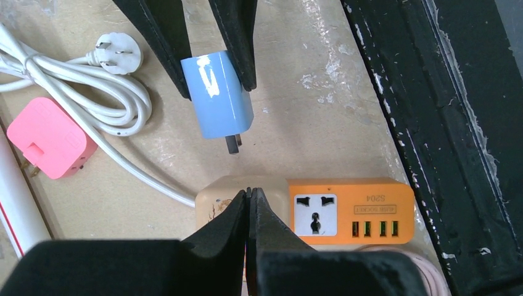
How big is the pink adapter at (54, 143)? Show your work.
Actual size ≈ 6.8 cm
Edges: (22, 111), (79, 168)
Size in pixels = √((79 - 22)² + (168 - 111)²) = 81 px
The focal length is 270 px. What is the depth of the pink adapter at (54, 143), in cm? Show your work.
Distance = focal length · actual size / size in pixels = 270 · 6.8 / 81 = 22.7 cm
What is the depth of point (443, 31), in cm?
22.2
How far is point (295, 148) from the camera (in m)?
0.240
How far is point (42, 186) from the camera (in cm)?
25.2
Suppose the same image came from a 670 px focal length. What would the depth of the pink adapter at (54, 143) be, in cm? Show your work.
Distance = focal length · actual size / size in pixels = 670 · 6.8 / 81 = 56.2 cm
